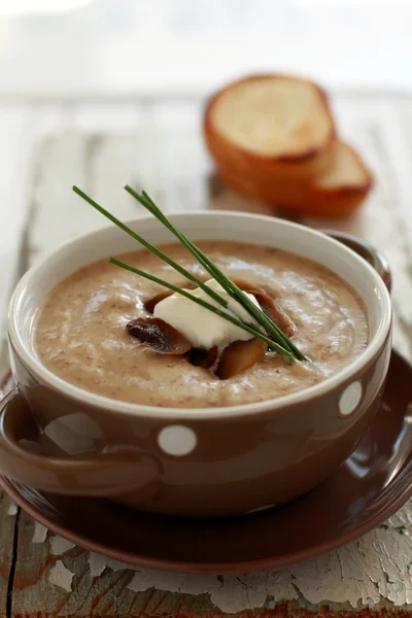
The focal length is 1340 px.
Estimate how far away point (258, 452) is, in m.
0.391
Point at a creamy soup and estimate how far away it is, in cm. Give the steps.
Pixel: (173, 380)
Edge pixels: (34, 337), (365, 318)
Span in the image = √((365 - 34)² + (337 - 318)²) = 332 px
True span ≈ 10.7 cm
Distance = focal length × true span / span in the image = 1340 × 10.7 / 332 = 43.2 cm
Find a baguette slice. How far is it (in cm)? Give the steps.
Pixel: (311, 193)
Edge pixels: (225, 182), (371, 184)
Span in the image = √((371 - 225)² + (184 - 182)²) = 146 px
True span ≈ 7.1 cm
Distance = focal length × true span / span in the image = 1340 × 7.1 / 146 = 65.2 cm
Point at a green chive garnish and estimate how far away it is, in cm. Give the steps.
Pixel: (215, 274)
Edge pixels: (73, 187), (306, 358)
Span in the image = √((306 - 73)² + (358 - 187)²) = 289 px
True span ≈ 9.1 cm
Distance = focal length × true span / span in the image = 1340 × 9.1 / 289 = 42.2 cm
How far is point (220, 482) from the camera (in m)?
0.396
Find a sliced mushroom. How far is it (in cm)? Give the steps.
Pixel: (159, 336)
Edge pixels: (129, 322), (189, 349)
Span in the image = √((189 - 129)² + (349 - 322)²) = 66 px
True span ≈ 2.1 cm
Distance = focal length × true span / span in the image = 1340 × 2.1 / 66 = 42.6 cm
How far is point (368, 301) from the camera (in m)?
0.449
